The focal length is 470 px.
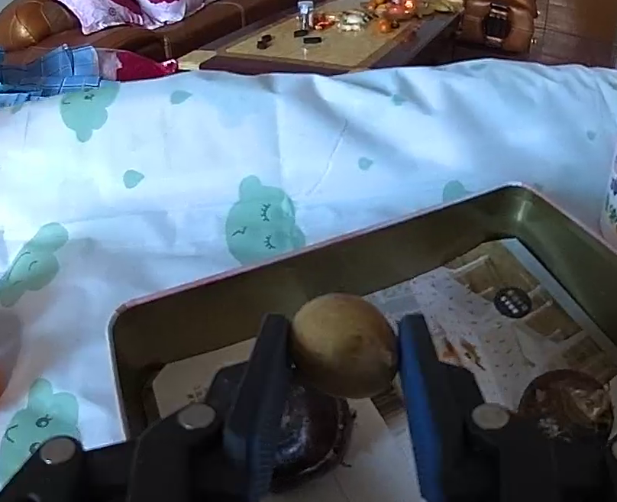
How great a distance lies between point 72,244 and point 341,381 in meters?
0.215

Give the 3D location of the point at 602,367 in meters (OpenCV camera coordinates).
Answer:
(0.132, 0.056, 0.177)

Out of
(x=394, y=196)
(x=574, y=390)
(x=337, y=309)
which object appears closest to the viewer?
(x=337, y=309)

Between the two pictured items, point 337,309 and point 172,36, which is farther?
point 172,36

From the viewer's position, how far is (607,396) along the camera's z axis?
0.139 m

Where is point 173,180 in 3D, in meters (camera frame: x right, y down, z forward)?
(-0.082, -0.041, 0.274)

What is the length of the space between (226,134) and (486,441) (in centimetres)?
24.2

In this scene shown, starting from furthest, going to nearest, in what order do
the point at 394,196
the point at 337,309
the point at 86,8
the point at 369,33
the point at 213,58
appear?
the point at 86,8 > the point at 369,33 > the point at 213,58 > the point at 394,196 > the point at 337,309

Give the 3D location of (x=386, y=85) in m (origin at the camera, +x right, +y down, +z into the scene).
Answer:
(0.050, -0.108, 0.289)

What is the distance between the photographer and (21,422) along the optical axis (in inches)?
6.81

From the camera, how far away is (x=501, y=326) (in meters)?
0.203

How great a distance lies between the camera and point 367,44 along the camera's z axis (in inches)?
60.39

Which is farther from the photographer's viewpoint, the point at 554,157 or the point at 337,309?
the point at 554,157

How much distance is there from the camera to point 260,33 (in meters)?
1.719

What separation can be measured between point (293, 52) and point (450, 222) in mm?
1445

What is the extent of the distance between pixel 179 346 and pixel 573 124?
28.1 cm

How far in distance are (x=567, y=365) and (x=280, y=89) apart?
22.8cm

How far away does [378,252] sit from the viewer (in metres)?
0.203

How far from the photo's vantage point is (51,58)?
125.1 centimetres

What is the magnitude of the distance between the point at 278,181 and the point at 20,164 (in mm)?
178

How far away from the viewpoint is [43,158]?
270 mm

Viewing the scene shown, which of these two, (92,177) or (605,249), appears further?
(92,177)

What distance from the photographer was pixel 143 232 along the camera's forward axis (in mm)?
264
